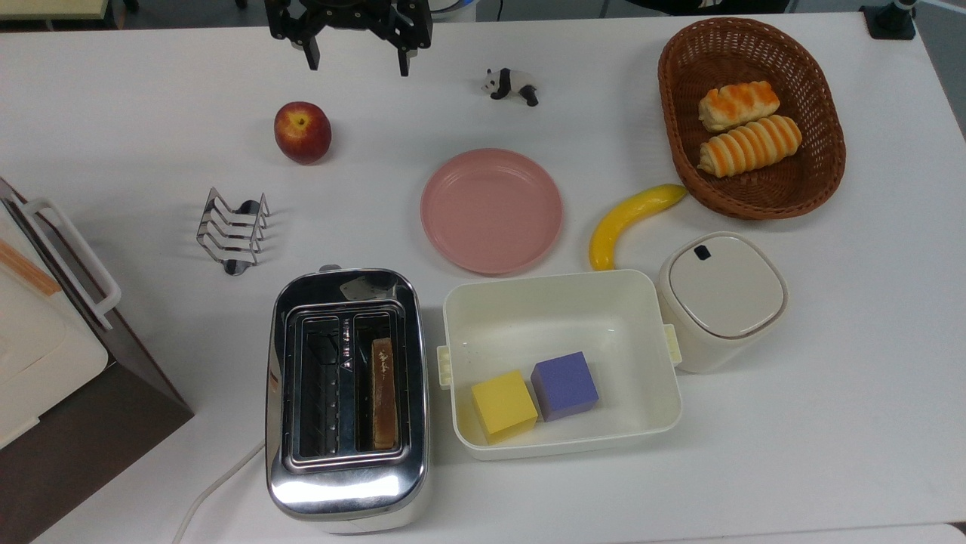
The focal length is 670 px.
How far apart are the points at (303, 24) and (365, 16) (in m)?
0.071
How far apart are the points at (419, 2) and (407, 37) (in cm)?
4.9
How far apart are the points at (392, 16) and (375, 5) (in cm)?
3.5
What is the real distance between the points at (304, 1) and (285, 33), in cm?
4.9
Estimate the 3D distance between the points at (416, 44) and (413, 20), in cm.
3.2
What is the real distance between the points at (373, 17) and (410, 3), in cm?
4.0
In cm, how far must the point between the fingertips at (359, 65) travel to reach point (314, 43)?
4.9
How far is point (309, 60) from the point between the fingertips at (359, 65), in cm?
5.0
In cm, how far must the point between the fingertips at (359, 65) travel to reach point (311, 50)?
5.1
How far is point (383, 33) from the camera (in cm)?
62.5
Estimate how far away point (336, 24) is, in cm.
62.7
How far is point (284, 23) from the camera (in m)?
0.635
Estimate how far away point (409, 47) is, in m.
0.649
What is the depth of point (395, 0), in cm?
60.4
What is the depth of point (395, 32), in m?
0.633
